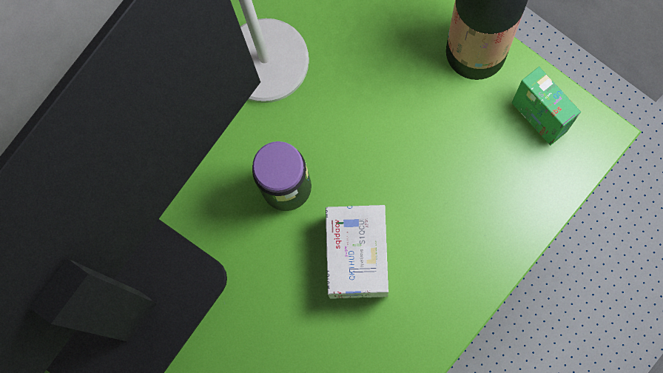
Relative to the box near (357, 251), the surface at (530, 21) is further back by 0.820 m.
From the viewpoint of this photo, the surface at (576, 78) is 1.862 m away.
Seen from the camera, the jar near (282, 175) lies at a depth of 1.035 m.
In this image, the depth of the surface at (250, 24) is roughly 1.048 m.
The distance from the camera to the surface at (301, 331) exceeds that to the surface at (80, 180) by 0.325 m.
The surface at (65, 348) sits 1.106 m from the camera.
From the box near (357, 251) to the jar near (282, 175) it is 0.126 m.
The z-distance from the camera to the surface at (166, 341) is 1.102 m.
